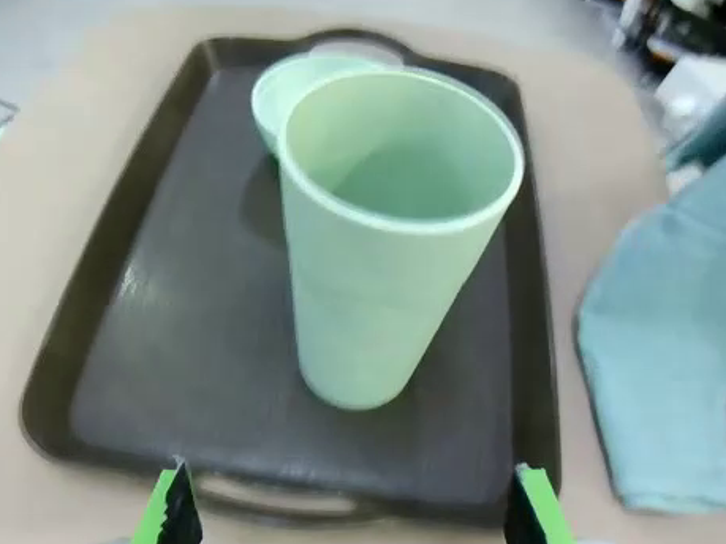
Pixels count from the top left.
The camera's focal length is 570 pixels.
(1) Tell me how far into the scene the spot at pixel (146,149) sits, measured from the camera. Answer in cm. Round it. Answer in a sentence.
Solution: The estimated depth of the spot at pixel (146,149) from the camera is 39 cm.
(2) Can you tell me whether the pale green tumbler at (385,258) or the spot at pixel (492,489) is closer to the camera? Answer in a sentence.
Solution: Checking the pale green tumbler at (385,258) against the spot at pixel (492,489), the one with less depth is the pale green tumbler at (385,258).
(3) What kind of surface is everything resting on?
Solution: Things are resting on a plain beige surface that looks like a tabletop with rounded corners.
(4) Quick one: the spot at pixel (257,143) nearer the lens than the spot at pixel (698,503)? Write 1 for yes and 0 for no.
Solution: 0
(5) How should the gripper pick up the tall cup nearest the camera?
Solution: Grip its sides gently and keep it upright
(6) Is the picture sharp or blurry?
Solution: Somewhat blurry overall
